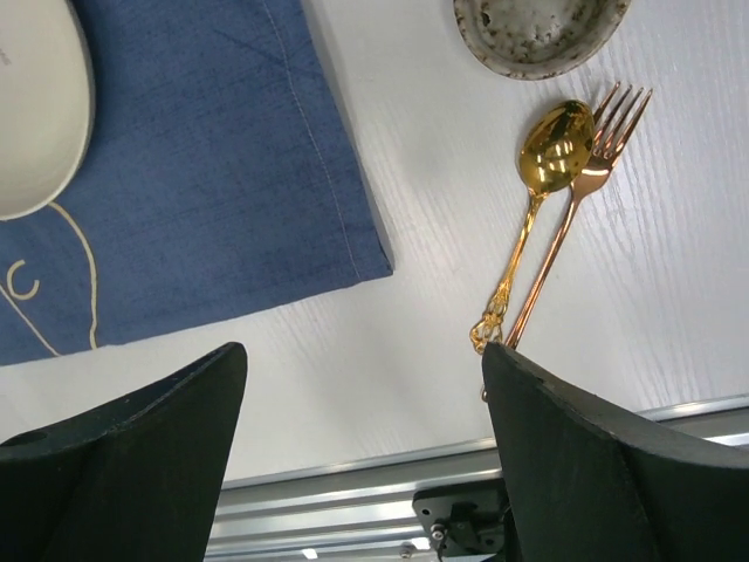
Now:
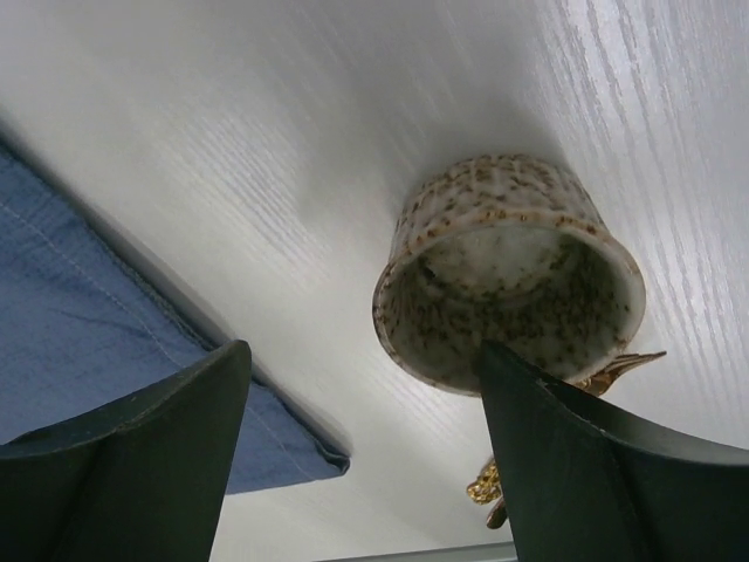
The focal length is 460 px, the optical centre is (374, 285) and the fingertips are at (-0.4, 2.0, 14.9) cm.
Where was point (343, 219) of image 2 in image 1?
out of view
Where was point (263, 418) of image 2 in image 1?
[337, 189]
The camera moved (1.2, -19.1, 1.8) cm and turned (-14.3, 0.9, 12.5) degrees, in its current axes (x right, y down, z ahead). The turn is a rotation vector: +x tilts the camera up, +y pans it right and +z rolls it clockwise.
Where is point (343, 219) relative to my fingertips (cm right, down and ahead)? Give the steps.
Same point in image 1: out of view, so can't triangulate
Depth ≈ 15.5 cm
Right of the camera = (x - centre x) · depth / focal length = (343 - 374) · 15.5 / 460 = -1.0 cm
Down from the camera = (y - centre y) · depth / focal length = (219 - 285) · 15.5 / 460 = -2.2 cm
Offset = (right, down, depth) - fingertips = (-1.0, -2.2, 15.5) - (-0.4, 2.0, 14.9) = (-0.6, -4.2, 0.6) cm
Would the fingertips close on that exact spot? no
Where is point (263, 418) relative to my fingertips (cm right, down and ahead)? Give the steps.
Same point in image 1: (337, 189)
Lens distortion: small
With the camera's turn undone = (337, 189) rotated by (14.3, -0.9, -12.5) degrees = (291, 73)
Parallax in y = 73 - 418 = -345 px
Pixels from centre = 73 - 285 = -212 px
Depth = (focal length · move down - pixels from centre · move ahead) / parallax = (460 · (-19.1) - (-212) · 1.8) / (-345) = (-8786 - (-381.6)) / (-345) = -8404.4 / (-345) = 24.4 cm
Right of the camera = (x - centre x) · depth / focal length = (263 - 374) · 24.4 / 460 = -5.9 cm
Down from the camera = (y - centre y) · depth / focal length = (418 - 285) · 24.4 / 460 = 7.1 cm
Offset = (right, down, depth) - fingertips = (-5.9, 7.1, 24.4) - (-0.4, 2.0, 14.9) = (-5.5, 5.1, 9.5) cm
Would the fingertips close on that exact spot? no
